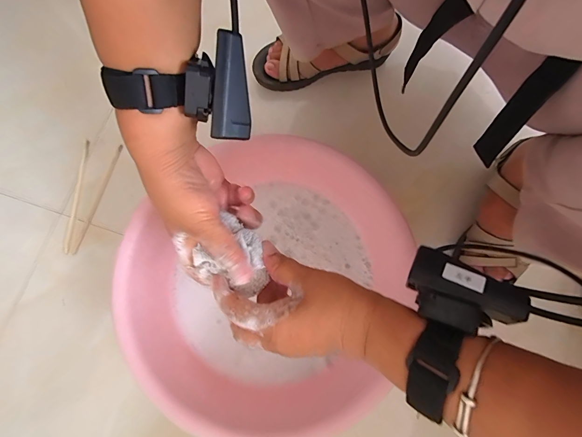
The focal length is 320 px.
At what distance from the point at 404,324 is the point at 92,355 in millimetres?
488

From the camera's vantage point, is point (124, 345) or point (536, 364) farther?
point (124, 345)

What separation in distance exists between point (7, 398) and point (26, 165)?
0.368m

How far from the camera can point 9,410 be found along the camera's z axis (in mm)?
463

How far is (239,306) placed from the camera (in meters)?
0.251

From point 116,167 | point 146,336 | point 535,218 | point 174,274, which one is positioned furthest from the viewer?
point 116,167

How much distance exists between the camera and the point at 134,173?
0.549m

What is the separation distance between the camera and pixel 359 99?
1.843 feet

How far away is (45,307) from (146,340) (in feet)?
0.769

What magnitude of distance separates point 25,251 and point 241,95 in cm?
50.1

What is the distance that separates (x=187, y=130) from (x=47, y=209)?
430 mm

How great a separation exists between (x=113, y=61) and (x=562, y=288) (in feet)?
1.682

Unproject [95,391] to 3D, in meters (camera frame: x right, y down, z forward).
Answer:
(-0.290, 0.257, 0.475)

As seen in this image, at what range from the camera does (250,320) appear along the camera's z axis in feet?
0.791

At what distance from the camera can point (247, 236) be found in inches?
10.83

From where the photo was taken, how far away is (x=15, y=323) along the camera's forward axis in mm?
480

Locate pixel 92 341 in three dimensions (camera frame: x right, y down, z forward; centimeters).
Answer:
(-30.4, 18.8, 49.0)

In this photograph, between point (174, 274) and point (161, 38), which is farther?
point (174, 274)

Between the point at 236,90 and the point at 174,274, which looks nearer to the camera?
the point at 236,90

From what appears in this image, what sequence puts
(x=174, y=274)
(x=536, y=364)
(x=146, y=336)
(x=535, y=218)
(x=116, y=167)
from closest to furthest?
(x=536, y=364) < (x=535, y=218) < (x=146, y=336) < (x=174, y=274) < (x=116, y=167)

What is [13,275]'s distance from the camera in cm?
50.2

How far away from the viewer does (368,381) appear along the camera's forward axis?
34.8 cm

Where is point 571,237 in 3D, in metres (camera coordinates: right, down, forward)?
(0.258, 0.017, 0.295)
